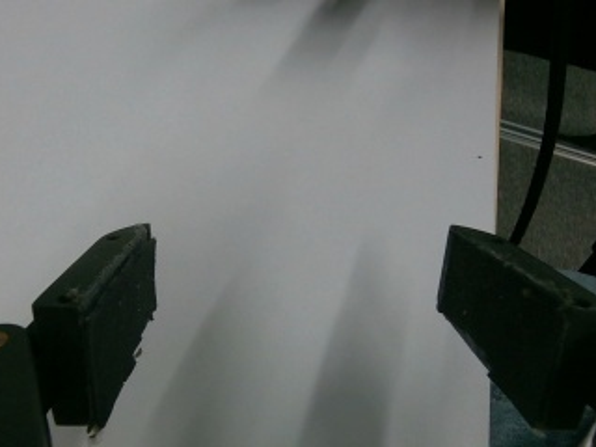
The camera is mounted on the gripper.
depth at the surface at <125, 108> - 18.3 cm
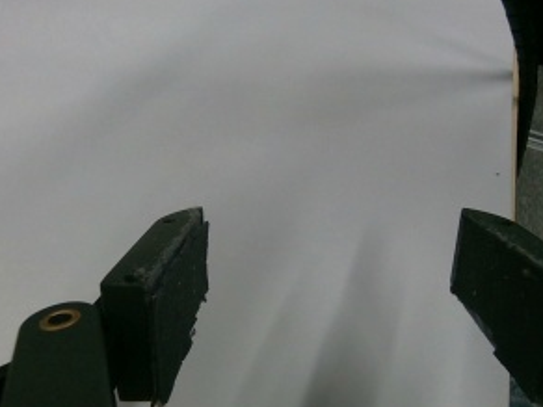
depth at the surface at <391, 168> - 19.7 cm
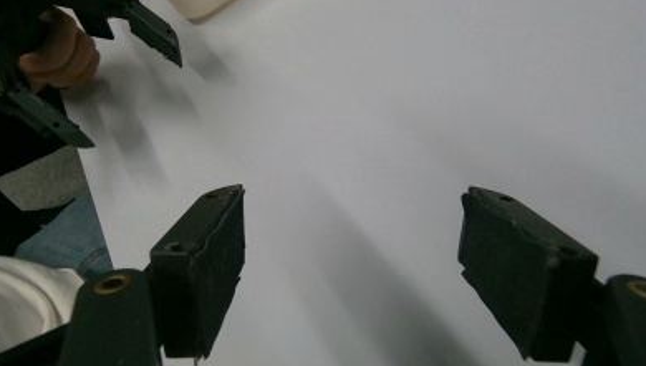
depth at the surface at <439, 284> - 13.9 cm
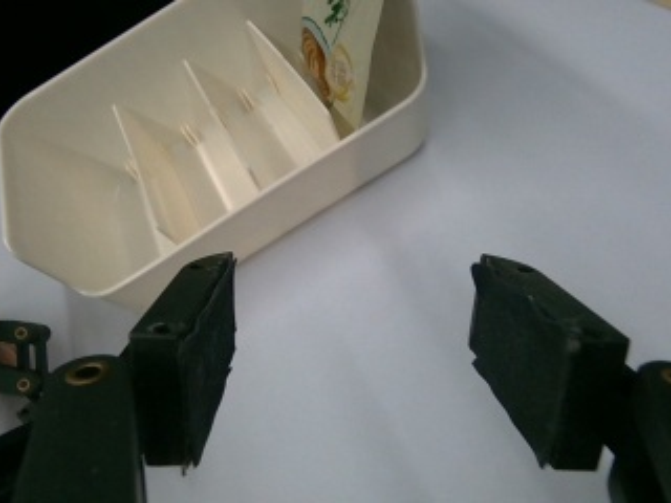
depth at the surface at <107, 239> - 30.3 cm
